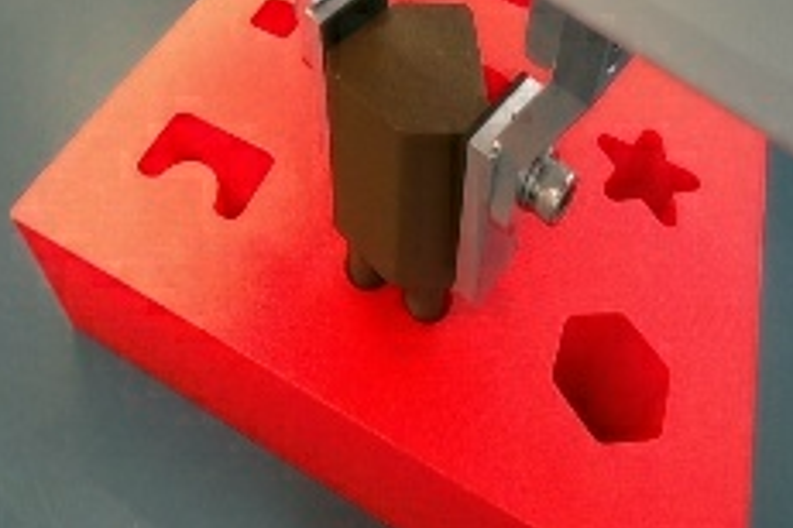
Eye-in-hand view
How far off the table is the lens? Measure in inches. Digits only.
7.1

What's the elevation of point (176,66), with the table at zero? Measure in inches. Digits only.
1.9

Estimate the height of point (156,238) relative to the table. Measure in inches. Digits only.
1.9

